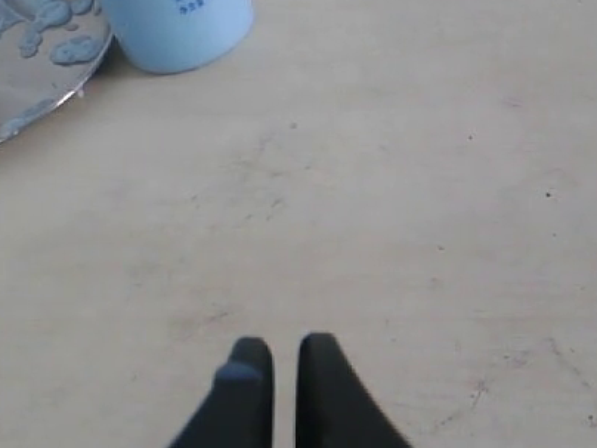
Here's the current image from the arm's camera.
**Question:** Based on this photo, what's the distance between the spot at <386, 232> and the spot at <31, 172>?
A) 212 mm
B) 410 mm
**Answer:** A

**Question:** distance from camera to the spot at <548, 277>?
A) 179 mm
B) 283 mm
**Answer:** B

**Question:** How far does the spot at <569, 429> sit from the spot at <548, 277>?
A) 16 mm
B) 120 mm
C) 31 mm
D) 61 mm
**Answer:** D

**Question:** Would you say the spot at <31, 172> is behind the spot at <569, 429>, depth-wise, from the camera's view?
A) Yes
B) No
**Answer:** A

